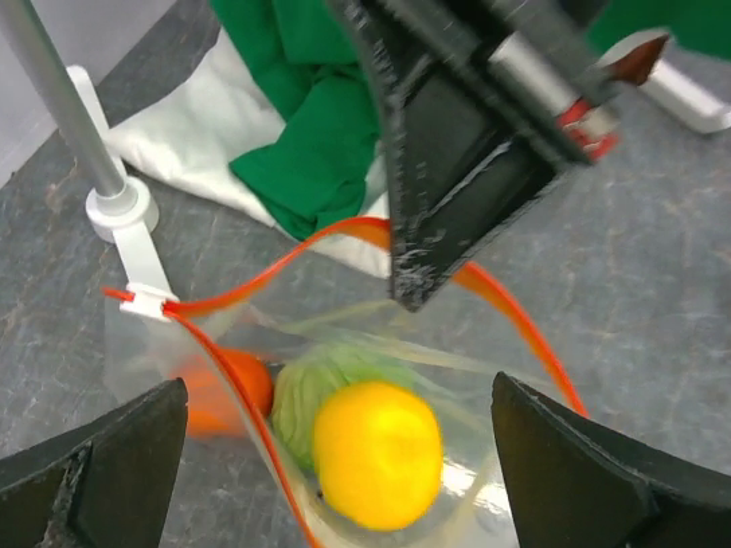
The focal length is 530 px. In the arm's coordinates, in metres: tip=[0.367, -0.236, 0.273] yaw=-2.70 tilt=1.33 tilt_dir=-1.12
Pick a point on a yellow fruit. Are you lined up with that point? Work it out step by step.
Yellow fruit: pixel (376, 453)
Spot straight below the gripper: (344, 465)
Offset right in the picture: about 0.016 m
Offset up in the picture: about 0.005 m
Picture right, in the arm's axes = (cos(yaw), sin(yaw)) = (cos(-2.70), sin(-2.70)) = (-0.904, -0.427)
Picture up, in the arm's axes = (-sin(yaw), cos(yaw)) = (0.427, -0.904)
Move = offset right * picture right + offset up * picture up = 0.016 * (-0.904, -0.427) + 0.005 * (0.427, -0.904) = (-0.012, -0.011) m
Goal = tip + move = (0.367, -0.236) + (-0.012, -0.011) = (0.355, -0.247) m
Distance to move = sqrt((-0.012)^2 + (-0.011)^2) = 0.016 m
Lined up (within 0.02 m)? 0.016 < 0.02, so yes
